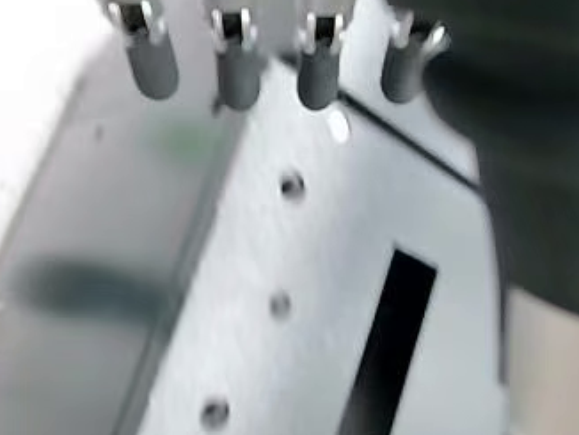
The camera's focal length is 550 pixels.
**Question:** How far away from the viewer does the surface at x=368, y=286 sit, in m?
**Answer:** 0.235 meters.

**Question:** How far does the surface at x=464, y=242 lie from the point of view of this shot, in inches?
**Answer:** 10.7 inches.

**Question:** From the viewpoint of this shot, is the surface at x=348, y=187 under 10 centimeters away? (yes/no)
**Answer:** No.

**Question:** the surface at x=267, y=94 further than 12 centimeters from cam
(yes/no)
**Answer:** Yes.

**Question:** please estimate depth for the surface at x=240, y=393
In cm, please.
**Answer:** 19.9 centimeters.

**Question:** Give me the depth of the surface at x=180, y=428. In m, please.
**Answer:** 0.186 meters.

